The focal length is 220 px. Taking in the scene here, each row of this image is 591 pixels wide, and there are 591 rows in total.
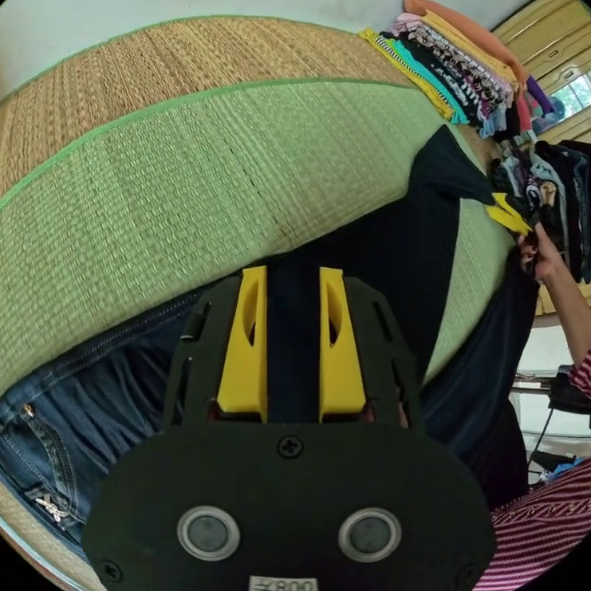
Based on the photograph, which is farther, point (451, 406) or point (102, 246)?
point (451, 406)

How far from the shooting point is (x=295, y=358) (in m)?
0.22

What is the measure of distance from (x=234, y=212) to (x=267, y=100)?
19.3 cm

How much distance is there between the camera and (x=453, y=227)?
0.35 m

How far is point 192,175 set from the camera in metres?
0.20

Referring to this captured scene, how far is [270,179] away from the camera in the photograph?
233 millimetres

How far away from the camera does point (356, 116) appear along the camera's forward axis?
0.30m

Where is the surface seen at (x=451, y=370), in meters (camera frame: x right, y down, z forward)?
(0.253, 0.125, 0.303)

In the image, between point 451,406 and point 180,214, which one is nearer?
point 180,214

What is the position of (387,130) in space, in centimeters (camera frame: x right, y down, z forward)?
(17.5, -30.7, 33.1)

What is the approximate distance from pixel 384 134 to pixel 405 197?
0.14 m

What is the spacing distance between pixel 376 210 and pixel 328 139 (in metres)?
0.13

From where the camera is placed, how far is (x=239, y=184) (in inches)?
8.67

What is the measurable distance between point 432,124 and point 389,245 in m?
0.47

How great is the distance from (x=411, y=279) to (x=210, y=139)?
0.31 m

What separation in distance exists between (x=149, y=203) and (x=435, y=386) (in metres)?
0.44

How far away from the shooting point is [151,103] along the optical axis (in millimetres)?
182

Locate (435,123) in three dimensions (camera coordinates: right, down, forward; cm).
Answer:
(38.9, -46.3, 43.0)

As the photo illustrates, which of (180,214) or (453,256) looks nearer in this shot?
(180,214)

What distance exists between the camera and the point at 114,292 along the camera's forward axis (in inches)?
6.55

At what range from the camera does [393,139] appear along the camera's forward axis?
332 mm
